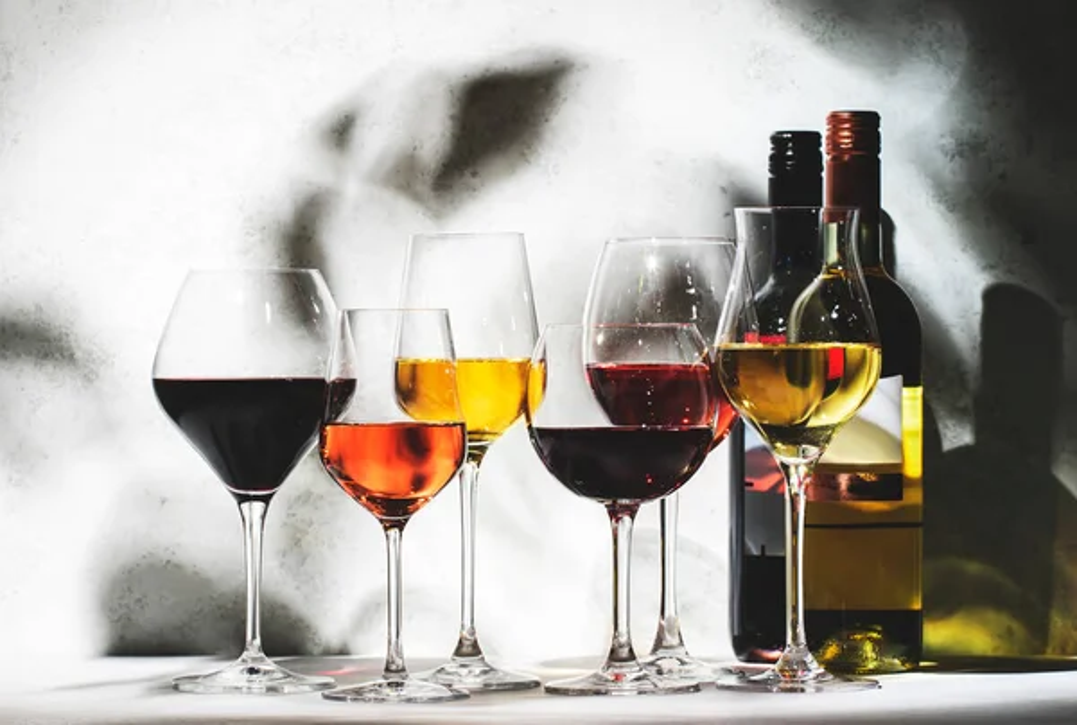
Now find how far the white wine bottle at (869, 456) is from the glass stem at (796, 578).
0.10 metres
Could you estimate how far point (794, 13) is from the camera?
1.57 metres
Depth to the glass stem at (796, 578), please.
1.37 metres
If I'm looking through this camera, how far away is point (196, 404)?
1.38 metres
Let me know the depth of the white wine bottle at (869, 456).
1.43 metres
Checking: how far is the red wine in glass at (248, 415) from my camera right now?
1.38 metres
